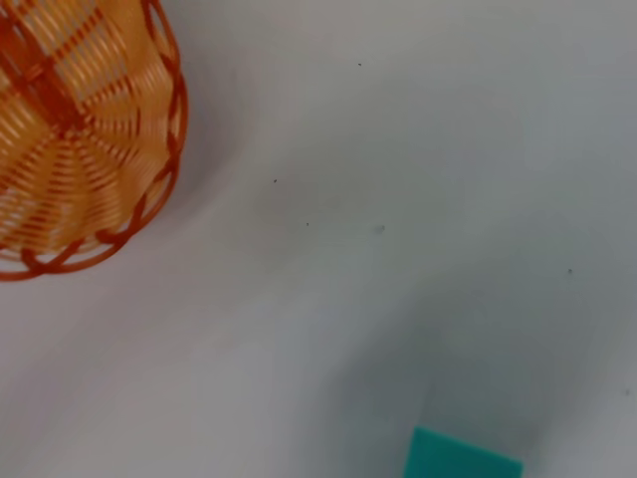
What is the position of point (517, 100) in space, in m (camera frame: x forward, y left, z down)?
(0.306, -0.105, -0.066)

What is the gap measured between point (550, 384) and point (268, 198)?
15.8cm

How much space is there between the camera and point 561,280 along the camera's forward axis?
0.291 m

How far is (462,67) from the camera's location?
1.019 feet

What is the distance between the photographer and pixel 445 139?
12.03 inches

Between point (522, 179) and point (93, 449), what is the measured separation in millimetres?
243

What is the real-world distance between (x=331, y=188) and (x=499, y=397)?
0.125 metres

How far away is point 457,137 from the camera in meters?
0.305

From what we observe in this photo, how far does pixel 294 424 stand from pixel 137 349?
0.084 m

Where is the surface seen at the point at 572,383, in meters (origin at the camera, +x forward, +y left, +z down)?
(0.284, -0.123, 0.069)

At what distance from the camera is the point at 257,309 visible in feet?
0.988

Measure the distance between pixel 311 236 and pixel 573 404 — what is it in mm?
143

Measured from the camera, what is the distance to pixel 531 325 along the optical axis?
288 mm

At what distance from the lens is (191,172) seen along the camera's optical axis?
31.5 cm

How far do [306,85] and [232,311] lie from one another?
120 mm

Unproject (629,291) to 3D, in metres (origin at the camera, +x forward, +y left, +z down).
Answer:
(0.287, -0.150, 0.027)

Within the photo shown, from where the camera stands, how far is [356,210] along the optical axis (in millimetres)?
304

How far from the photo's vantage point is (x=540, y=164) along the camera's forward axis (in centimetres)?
30.0
